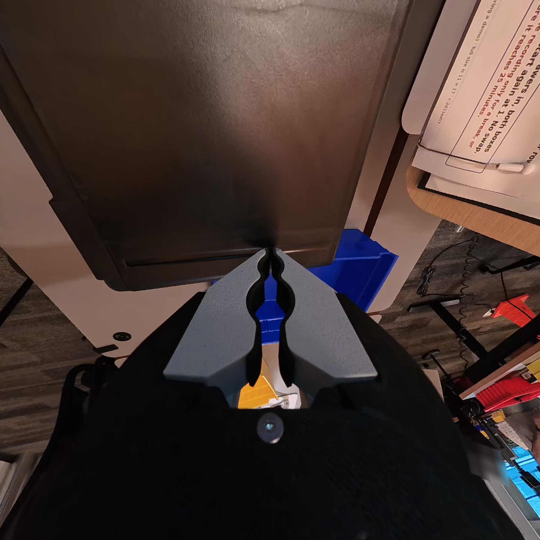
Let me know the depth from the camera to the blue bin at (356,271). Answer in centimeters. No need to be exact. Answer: 44 centimeters
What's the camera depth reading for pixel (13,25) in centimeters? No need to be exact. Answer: 7 centimeters
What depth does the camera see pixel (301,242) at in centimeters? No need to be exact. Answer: 15 centimeters
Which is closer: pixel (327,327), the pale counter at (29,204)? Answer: Pixel (327,327)
